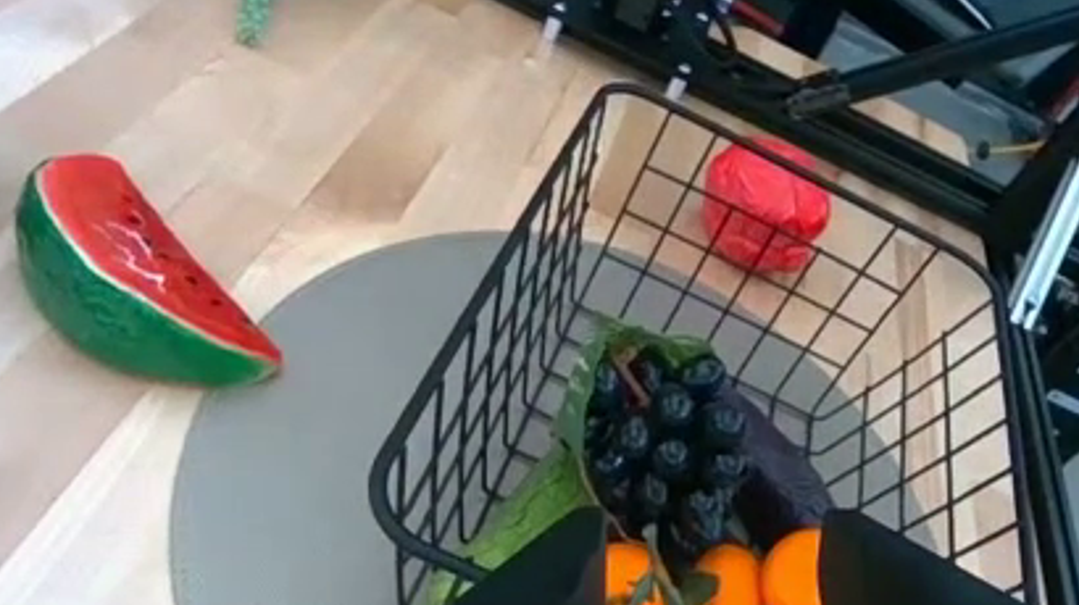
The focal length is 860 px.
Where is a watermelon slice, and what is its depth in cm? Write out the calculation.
Pixel: (119, 285)
Endpoints: (29, 178), (205, 383)
Size in pixels = √((205 - 29)² + (383 - 178)²) = 270 px
Actual size ≈ 11.3 cm
Depth = focal length · actual size / size in pixels = 860 · 11.3 / 270 = 36.0 cm
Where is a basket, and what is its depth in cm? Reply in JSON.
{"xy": [827, 374], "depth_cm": 55.2}
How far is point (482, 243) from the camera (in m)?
0.505
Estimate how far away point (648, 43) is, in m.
0.688
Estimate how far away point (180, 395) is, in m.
0.368
